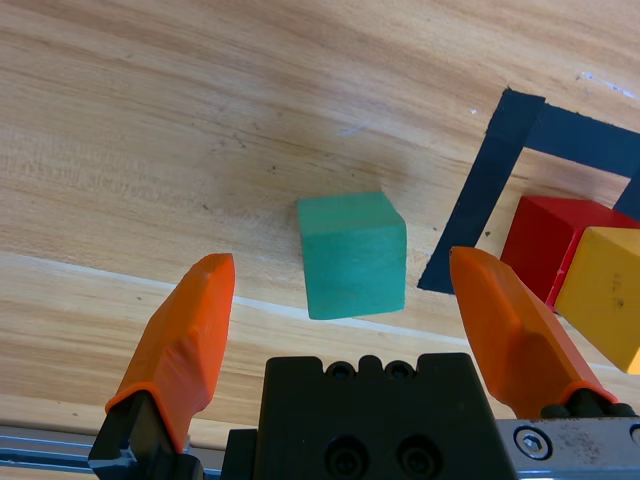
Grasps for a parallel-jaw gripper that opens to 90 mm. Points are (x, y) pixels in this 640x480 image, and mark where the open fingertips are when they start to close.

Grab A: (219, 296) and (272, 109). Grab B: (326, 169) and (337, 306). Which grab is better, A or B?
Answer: B

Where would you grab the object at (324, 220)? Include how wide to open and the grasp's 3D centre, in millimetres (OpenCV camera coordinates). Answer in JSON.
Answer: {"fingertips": [[275, 248], [412, 235]], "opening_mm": 63, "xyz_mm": [12, 0, 181]}

